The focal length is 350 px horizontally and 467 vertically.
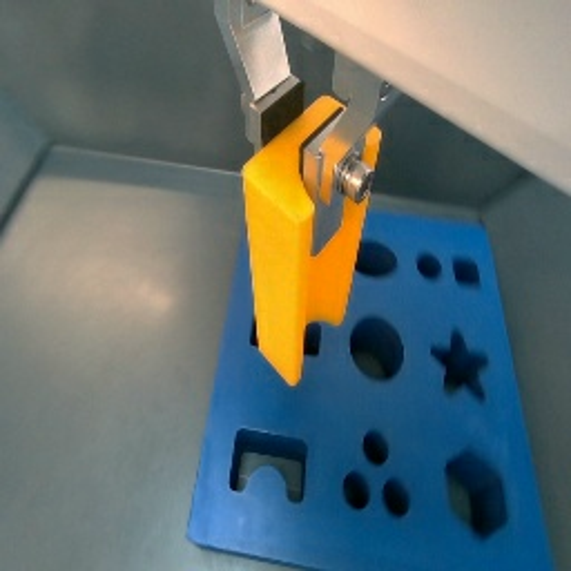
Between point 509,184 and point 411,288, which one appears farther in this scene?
point 509,184

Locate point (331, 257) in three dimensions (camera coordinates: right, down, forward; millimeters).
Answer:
(25, -10, 170)

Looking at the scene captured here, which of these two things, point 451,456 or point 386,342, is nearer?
point 451,456

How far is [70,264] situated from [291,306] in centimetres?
31.1

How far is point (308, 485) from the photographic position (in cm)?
23.1

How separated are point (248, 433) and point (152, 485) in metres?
0.09

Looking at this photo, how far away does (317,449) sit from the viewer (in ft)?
0.79

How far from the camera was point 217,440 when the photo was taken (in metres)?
0.24

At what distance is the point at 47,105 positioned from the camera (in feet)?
1.33

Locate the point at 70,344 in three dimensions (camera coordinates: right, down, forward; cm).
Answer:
(-19.6, 4.2, 32.4)

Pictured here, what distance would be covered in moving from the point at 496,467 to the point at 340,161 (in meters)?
0.22

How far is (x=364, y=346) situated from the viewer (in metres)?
0.32

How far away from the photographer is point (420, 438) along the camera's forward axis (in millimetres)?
244

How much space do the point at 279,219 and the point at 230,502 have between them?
0.16 metres

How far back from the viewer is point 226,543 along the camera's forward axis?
0.22 m

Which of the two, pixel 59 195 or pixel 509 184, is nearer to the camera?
pixel 509 184

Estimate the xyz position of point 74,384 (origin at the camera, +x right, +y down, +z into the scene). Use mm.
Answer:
(-182, 67, 308)

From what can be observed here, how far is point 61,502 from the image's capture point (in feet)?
0.88

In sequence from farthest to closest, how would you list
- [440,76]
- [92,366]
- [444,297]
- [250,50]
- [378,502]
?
[92,366] > [444,297] > [378,502] > [250,50] > [440,76]

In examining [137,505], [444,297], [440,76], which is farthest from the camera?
[444,297]

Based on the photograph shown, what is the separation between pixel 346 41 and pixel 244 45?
1.96 inches

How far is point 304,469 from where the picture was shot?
0.794 ft

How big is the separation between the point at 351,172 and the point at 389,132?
0.952ft
